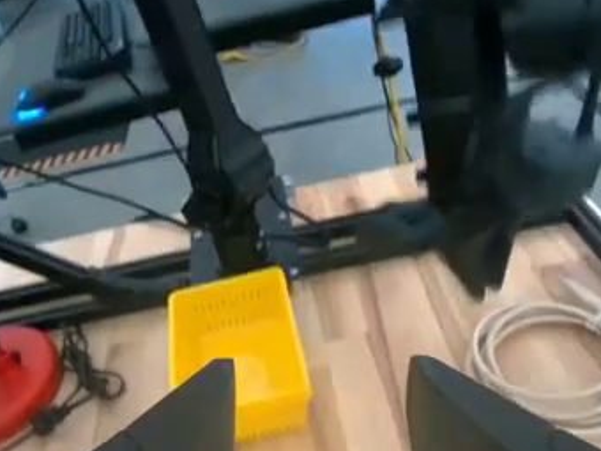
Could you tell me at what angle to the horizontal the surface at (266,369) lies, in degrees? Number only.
7
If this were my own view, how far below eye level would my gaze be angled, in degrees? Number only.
36
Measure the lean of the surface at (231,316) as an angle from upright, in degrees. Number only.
11
